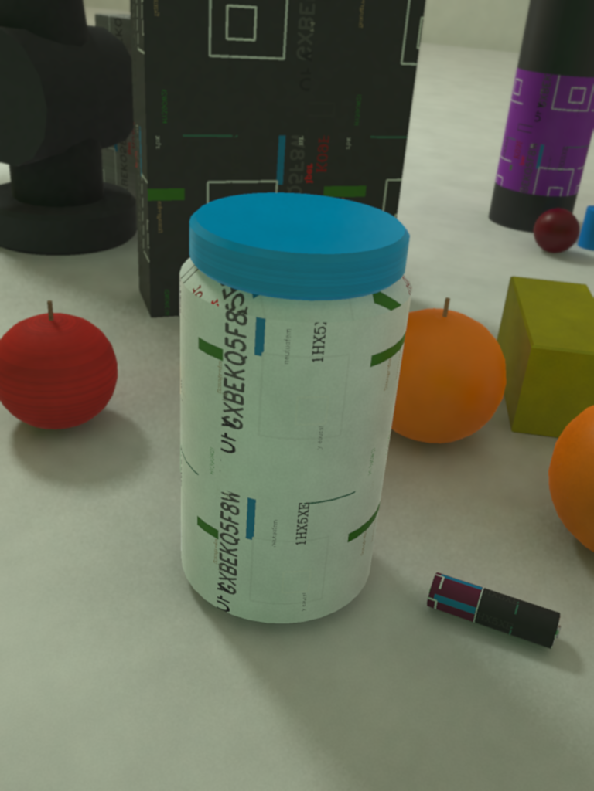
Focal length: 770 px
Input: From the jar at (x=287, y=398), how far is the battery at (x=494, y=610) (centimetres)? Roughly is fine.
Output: 13 centimetres
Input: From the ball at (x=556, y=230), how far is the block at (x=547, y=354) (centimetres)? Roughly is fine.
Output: 36 centimetres
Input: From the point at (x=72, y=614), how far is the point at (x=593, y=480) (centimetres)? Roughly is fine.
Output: 22 centimetres
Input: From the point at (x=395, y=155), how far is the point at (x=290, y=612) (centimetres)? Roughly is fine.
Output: 37 centimetres
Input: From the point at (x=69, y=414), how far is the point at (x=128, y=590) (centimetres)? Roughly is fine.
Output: 12 centimetres
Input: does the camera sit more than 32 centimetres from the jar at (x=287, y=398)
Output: no
